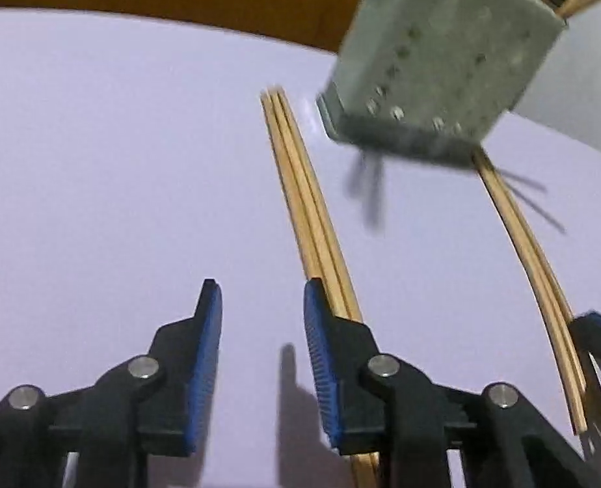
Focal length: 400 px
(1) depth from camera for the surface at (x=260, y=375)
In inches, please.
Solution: Approximately 6 in.
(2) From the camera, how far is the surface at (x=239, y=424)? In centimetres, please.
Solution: It's about 14 cm away.
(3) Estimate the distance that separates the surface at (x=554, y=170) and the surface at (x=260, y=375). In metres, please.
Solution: Roughly 0.41 m.
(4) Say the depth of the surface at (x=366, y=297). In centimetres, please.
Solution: The depth is 20 cm.
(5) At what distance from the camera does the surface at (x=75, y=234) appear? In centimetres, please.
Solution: Approximately 16 cm.
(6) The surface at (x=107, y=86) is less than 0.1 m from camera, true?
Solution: Nope.
